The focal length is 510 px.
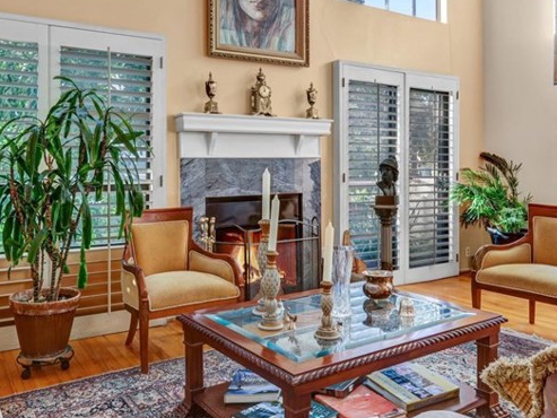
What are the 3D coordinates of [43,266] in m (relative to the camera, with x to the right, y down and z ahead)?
(-1.40, 0.33, 2.96)

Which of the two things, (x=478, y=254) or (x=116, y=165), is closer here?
(x=116, y=165)

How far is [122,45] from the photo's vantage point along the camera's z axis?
3.39 metres

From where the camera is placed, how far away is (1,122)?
2996 mm

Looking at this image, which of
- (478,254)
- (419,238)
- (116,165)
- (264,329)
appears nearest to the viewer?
(264,329)

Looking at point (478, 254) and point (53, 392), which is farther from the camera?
point (478, 254)

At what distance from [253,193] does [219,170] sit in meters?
0.37

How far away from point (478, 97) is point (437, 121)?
83 cm

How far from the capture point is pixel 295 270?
13.4ft

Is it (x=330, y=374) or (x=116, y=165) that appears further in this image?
(x=116, y=165)

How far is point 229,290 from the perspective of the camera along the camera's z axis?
119 inches

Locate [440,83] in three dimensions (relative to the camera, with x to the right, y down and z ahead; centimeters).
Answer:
(163, -129, 514)

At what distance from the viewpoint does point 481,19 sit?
562 centimetres

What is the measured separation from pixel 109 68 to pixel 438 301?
2.54 metres

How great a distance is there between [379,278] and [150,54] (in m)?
2.26

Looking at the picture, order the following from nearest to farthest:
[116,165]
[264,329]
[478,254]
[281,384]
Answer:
[281,384] < [264,329] < [116,165] < [478,254]

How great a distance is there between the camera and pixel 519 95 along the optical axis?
5.33 meters

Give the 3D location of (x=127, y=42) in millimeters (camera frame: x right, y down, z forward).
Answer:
(-1063, -1167, 3408)

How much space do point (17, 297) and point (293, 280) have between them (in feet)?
6.59

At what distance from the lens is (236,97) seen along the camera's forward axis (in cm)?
400

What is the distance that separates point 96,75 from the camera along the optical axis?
10.9 ft

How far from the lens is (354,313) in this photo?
94.3 inches

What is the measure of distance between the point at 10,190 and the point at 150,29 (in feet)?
5.18
